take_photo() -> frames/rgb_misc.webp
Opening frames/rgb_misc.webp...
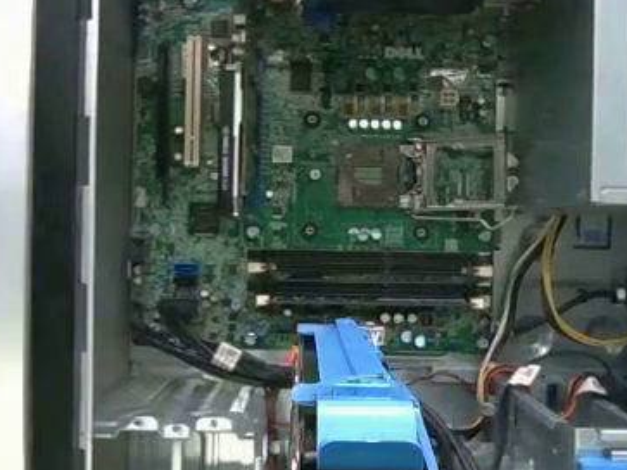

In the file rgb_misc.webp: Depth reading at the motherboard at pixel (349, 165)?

18.2 inches

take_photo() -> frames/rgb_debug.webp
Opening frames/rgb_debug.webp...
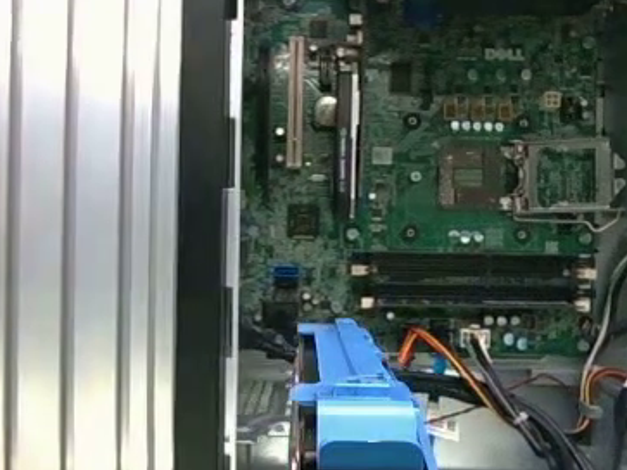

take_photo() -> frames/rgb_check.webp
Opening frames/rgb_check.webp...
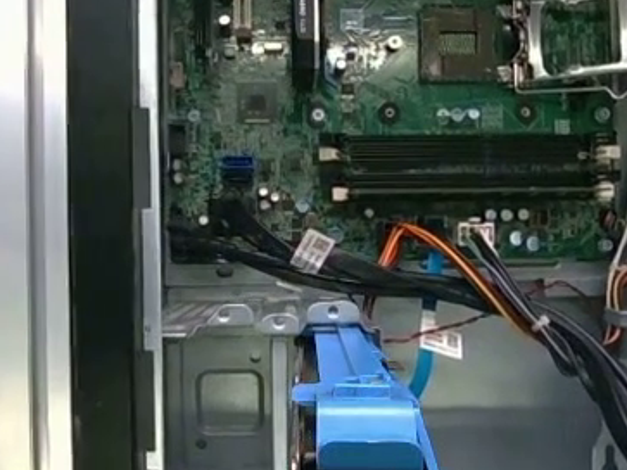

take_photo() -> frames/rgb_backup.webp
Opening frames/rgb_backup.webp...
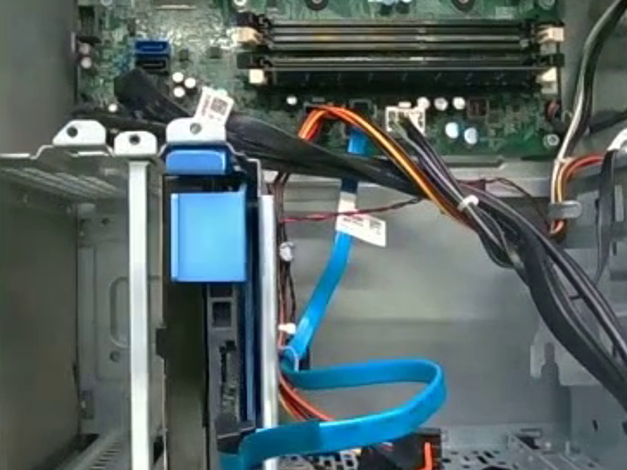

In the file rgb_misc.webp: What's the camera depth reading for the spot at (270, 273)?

17.8 inches

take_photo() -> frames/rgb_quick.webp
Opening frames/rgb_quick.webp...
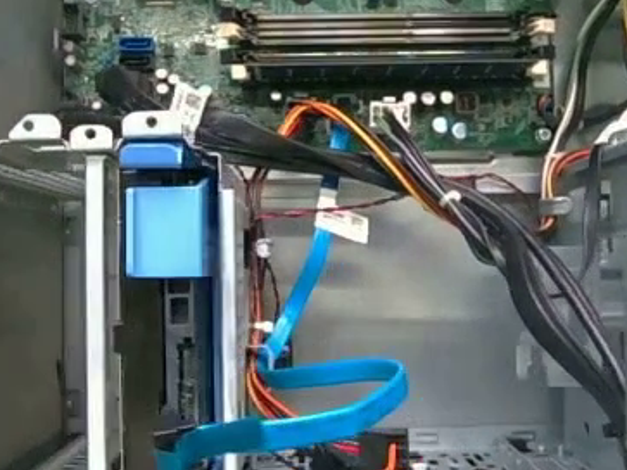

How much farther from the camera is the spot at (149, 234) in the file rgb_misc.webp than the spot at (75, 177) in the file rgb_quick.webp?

7.6 inches

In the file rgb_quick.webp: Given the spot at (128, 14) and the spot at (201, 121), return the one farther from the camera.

the spot at (128, 14)

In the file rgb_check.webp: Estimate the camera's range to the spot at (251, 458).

14.9 inches

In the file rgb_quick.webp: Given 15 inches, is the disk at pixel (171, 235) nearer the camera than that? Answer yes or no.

yes

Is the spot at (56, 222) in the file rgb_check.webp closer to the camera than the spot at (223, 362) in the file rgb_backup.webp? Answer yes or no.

no

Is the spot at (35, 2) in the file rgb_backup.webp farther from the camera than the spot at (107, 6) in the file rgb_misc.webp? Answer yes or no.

no

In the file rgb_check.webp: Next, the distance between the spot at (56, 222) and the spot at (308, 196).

5.6 inches

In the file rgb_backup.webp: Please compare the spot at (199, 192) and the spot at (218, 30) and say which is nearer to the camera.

the spot at (199, 192)

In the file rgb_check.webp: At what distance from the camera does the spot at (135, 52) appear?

8.4 inches

